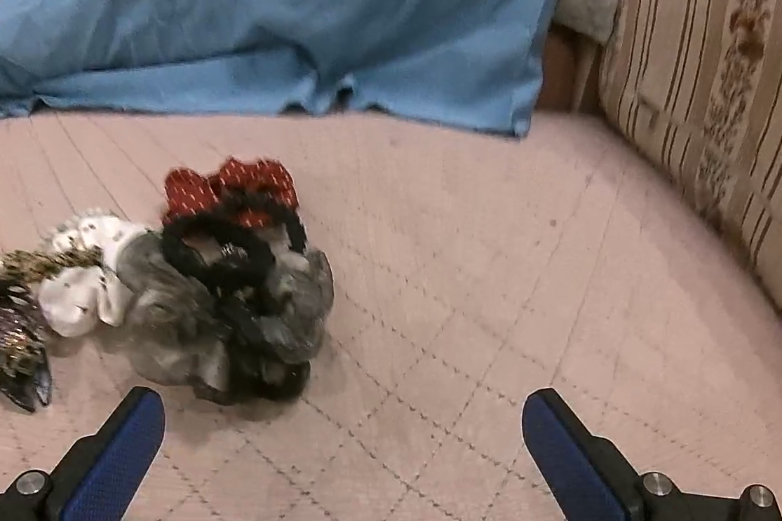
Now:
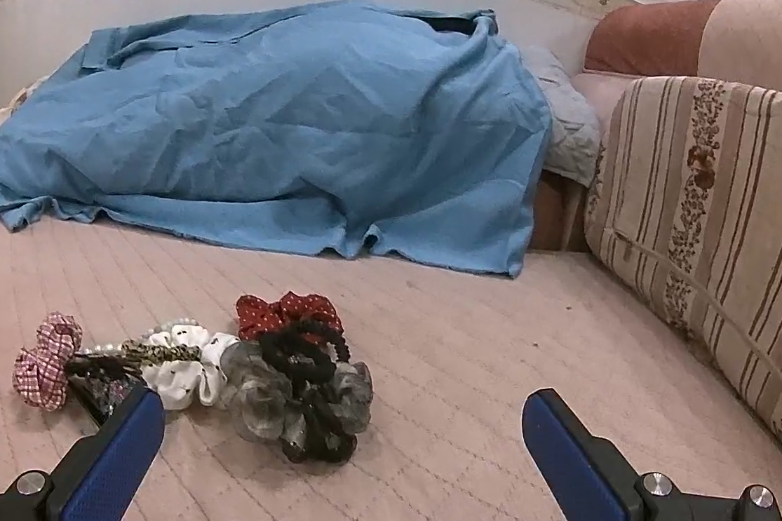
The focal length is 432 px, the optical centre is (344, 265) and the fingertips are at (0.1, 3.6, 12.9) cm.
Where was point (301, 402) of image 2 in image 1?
[220, 320]
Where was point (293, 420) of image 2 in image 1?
[208, 348]
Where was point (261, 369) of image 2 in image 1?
[167, 274]
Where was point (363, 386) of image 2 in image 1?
[311, 291]
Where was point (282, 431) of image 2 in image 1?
[194, 366]
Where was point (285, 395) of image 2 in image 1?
[199, 311]
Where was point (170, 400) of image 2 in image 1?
[66, 325]
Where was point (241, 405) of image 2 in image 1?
[138, 329]
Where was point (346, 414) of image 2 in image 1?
[281, 338]
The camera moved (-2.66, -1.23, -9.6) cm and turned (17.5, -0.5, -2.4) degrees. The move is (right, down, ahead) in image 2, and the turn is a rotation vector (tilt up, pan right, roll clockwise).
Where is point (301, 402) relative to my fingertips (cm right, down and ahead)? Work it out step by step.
Match in image 1: (220, 320)
Lens distortion: small
Without the rotation = (220, 320) rotated by (-17.5, 0.5, 2.4) degrees = (208, 458)
Disparity in x = 208 - 301 = -93 px
Pixels from centre = 208 - 344 = -136 px
Depth = (focal length * move right - pixels from centre * move ahead) / disparity = (432 * (-2.66) - (-136) * (-9.6)) / (-93) = (-1149.12 - 1305.6) / (-93) = -2454.72 / (-93) = 26.4 cm
Right of the camera ~ -2.7 cm
Down from the camera ~ 8.7 cm
Offset = (right, down, depth) - fingertips = (-2.7, 8.7, 26.4) - (0.1, 3.6, 12.9) = (-2.8, 5.1, 13.5) cm
Between the fingers? no
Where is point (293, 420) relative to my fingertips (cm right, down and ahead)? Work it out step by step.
Match in image 1: (208, 348)
Lens distortion: small
Without the rotation = (208, 348) rotated by (-17.5, 0.5, 2.4) degrees = (190, 491)
Disparity in x = 190 - 293 = -103 px
Pixels from centre = 190 - 344 = -154 px
Depth = (focal length * move right - pixels from centre * move ahead) / disparity = (432 * (-2.66) - (-154) * (-9.6)) / (-103) = (-1149.12 - 1478.4) / (-103) = -2627.52 / (-103) = 25.5 cm
Right of the camera ~ -3.2 cm
Down from the camera ~ 9.6 cm
Offset = (right, down, depth) - fingertips = (-3.2, 9.6, 25.5) - (0.1, 3.6, 12.9) = (-3.3, 6.0, 12.6) cm
Between the fingers? no
